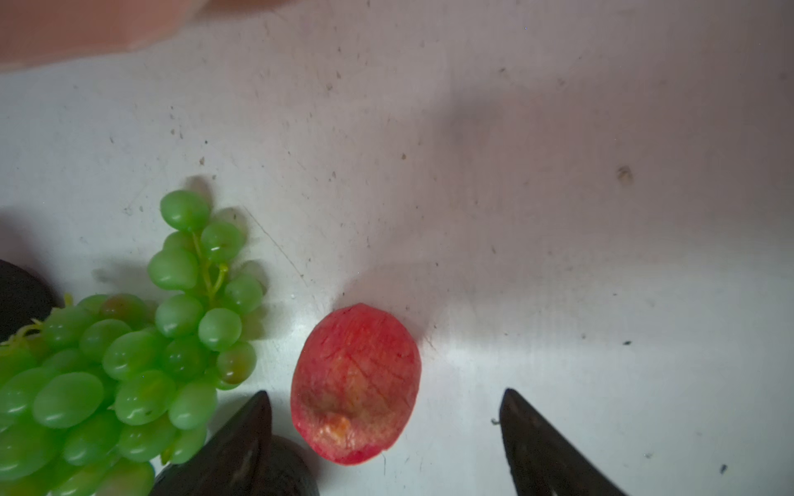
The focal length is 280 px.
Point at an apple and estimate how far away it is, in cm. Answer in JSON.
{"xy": [357, 385], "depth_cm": 10.3}
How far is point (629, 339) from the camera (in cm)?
12.5
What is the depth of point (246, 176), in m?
0.138
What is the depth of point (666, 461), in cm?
13.3
